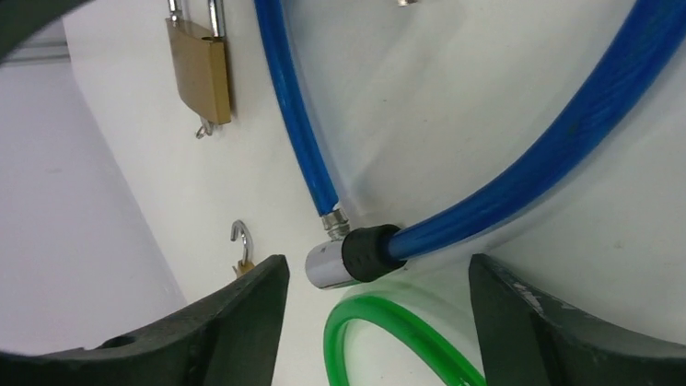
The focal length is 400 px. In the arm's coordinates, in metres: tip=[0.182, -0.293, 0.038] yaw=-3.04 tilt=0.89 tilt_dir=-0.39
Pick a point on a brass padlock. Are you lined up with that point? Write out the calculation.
Brass padlock: at (196, 41)
Spot straight below the gripper: (405, 247)
Error right in the picture ≈ -0.173 m
Error up in the picture ≈ 0.064 m
Picture right, in the arm's axes = (cos(yaw), sin(yaw)) = (cos(-3.04), sin(-3.04)) = (-0.995, -0.101)
Picture up, in the arm's axes = (-sin(yaw), cos(yaw)) = (0.101, -0.995)
Move = error right × picture right + error up × picture up = -0.173 × (-0.995, -0.101) + 0.064 × (0.101, -0.995) = (0.179, -0.046) m
Target = tip + move = (0.182, -0.293) + (0.179, -0.046) = (0.361, -0.339) m
Distance to move = √(0.179² + (-0.046)²) = 0.185 m
Lined up (within 0.02 m)? 0.185 ≥ 0.02, so no
